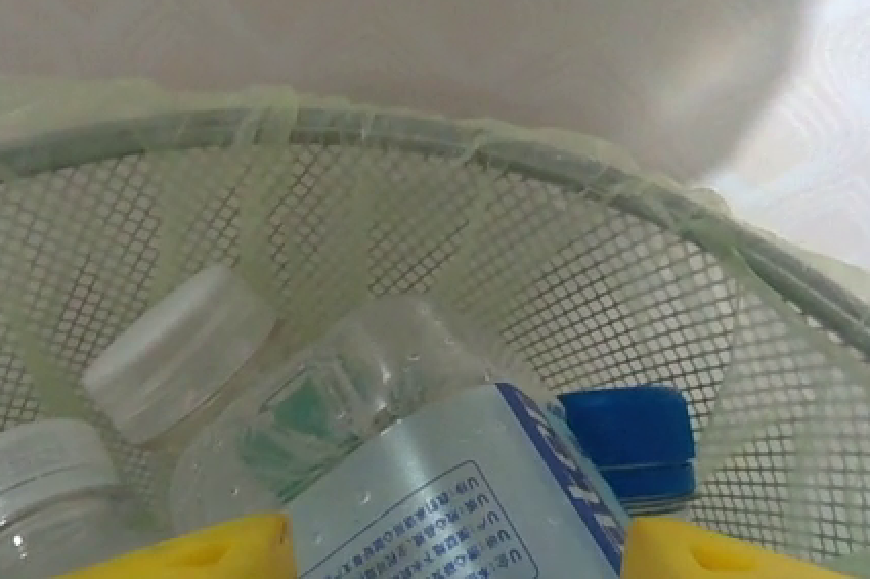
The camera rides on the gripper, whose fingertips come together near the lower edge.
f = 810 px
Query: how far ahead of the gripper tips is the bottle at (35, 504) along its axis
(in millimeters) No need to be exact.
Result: Roughly 39 millimetres ahead of the tips.
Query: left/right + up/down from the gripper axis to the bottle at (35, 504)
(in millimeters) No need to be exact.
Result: You'd move 75 millimetres left and 28 millimetres down.
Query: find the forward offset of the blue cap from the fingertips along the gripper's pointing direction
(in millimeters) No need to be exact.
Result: Close to 62 millimetres.
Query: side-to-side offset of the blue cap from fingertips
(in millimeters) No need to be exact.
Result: From here, 34 millimetres right.
